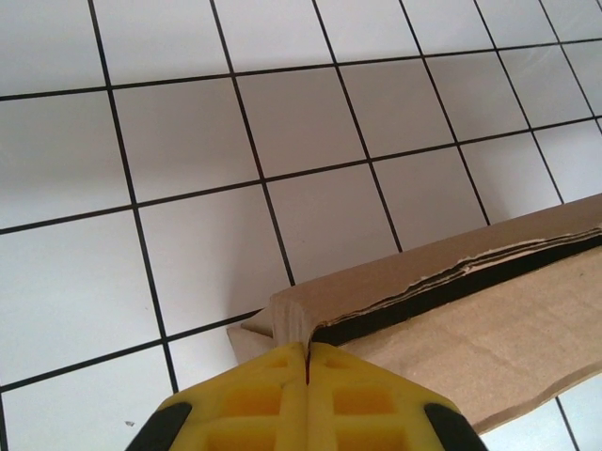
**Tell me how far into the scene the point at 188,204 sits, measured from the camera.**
Its depth is about 285 mm.

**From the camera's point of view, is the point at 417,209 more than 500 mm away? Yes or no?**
No.

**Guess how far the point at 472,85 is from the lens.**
The camera is 390 mm from the point at 472,85.

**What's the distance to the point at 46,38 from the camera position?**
It's 289 mm away.

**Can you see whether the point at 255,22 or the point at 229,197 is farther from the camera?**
My answer is the point at 255,22.

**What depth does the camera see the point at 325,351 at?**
Roughly 85 mm from the viewpoint.

